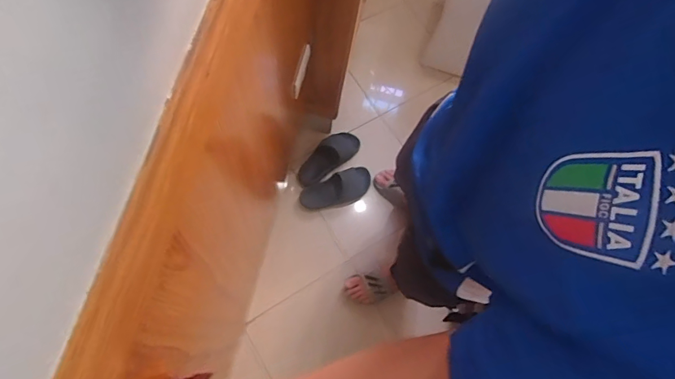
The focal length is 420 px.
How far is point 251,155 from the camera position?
1430 mm

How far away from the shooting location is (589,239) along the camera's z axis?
0.739 feet

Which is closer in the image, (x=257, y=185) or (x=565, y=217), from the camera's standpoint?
(x=565, y=217)

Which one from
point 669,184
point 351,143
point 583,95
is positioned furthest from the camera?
point 351,143

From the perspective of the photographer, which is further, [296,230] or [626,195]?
[296,230]

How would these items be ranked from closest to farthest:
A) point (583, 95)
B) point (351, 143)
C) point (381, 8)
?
1. point (583, 95)
2. point (351, 143)
3. point (381, 8)

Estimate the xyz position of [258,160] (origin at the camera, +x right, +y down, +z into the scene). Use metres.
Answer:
(-0.270, -0.099, 1.438)

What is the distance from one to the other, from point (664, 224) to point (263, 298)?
124.5 cm

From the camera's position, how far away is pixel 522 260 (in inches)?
10.93

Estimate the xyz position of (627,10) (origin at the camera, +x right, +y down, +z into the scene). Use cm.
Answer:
(15.3, -9.4, 22.3)

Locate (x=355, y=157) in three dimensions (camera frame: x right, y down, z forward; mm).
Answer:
(63, -112, 1464)

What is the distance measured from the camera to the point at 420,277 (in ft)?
2.219

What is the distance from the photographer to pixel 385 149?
1.479 metres

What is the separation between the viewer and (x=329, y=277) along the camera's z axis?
1.375m

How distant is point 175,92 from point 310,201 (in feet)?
3.501

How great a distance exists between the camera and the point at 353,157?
146.1 centimetres

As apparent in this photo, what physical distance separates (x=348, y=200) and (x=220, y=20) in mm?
1073

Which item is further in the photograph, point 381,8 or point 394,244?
point 381,8

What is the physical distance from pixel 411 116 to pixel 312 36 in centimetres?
60.5

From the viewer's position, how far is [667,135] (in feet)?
0.645

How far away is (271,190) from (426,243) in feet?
3.037

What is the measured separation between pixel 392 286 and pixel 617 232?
1160mm

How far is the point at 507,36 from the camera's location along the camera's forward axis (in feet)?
1.062
